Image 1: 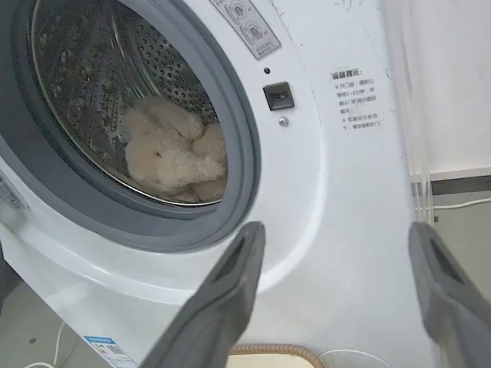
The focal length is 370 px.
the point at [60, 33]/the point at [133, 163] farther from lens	point at [133, 163]
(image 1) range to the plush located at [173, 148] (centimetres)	60.9
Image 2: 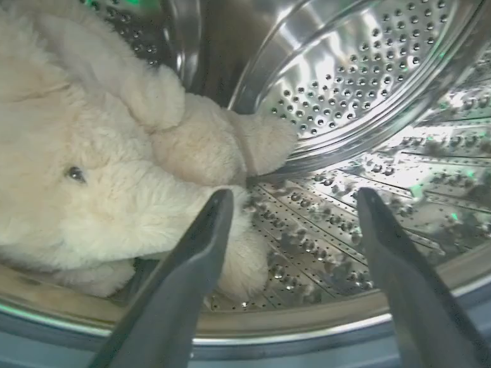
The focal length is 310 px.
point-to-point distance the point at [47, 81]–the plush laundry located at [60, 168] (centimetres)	4.6
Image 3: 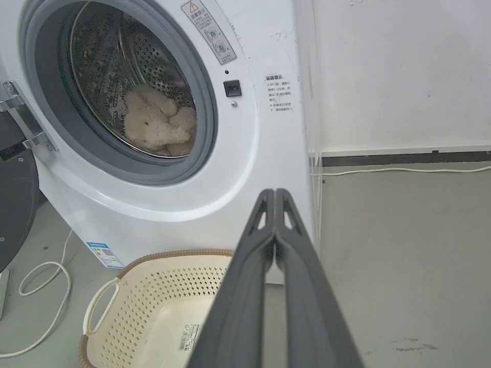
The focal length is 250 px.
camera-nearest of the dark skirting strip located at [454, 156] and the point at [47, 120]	point at [47, 120]
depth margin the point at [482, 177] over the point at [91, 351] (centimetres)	26.8
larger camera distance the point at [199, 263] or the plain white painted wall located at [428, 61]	plain white painted wall located at [428, 61]
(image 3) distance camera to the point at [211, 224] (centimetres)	50.6
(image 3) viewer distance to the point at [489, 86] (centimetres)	64.6
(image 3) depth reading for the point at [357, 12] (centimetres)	64.3
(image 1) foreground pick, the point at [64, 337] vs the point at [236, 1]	point at [236, 1]
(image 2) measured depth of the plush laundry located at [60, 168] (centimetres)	17.3
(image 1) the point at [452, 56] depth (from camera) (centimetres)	66.7
